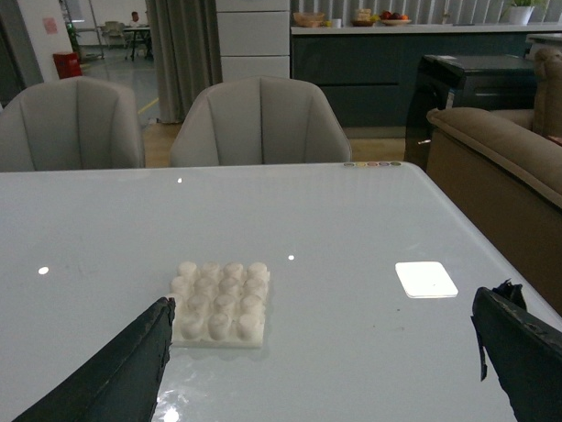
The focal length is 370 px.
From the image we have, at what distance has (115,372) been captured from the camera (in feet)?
0.232

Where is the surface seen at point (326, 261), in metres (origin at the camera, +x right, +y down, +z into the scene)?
(0.070, 0.078, 0.555)

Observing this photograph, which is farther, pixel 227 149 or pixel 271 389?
pixel 227 149

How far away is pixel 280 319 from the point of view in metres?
0.450

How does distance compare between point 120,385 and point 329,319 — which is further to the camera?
point 329,319

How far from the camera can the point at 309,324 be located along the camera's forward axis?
1.458 feet

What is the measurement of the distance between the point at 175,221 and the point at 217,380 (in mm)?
355

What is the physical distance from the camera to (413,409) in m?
0.349

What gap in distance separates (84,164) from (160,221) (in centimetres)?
54.1

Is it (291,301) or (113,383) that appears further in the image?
(291,301)

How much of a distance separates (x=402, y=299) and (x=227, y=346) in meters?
0.234

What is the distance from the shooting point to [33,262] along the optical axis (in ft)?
1.844

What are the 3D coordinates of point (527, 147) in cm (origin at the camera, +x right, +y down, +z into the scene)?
(78.3, -20.2, 115.9)

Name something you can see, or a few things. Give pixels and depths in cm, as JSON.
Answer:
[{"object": "sofa", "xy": [511, 149], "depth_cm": 119.9}]

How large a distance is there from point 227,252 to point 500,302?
0.510m

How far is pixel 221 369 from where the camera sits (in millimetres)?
389

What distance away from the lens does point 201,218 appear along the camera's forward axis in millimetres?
679

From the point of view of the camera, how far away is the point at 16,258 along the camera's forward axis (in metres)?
0.573
